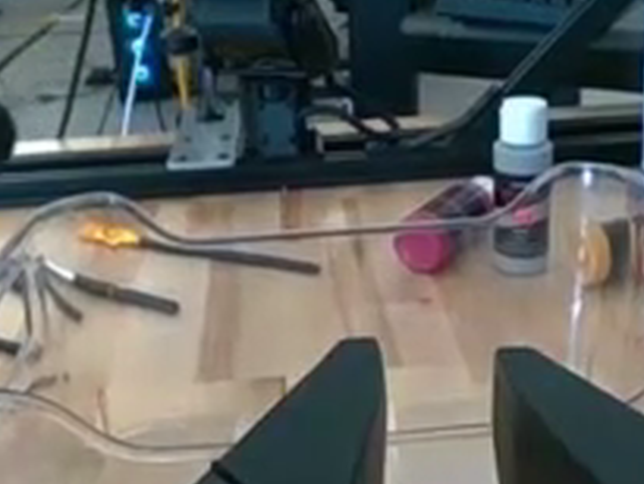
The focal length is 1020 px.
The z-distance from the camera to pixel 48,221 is 50.5 centimeters.
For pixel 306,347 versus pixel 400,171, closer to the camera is pixel 306,347.
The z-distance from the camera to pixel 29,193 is 67.2 centimeters.
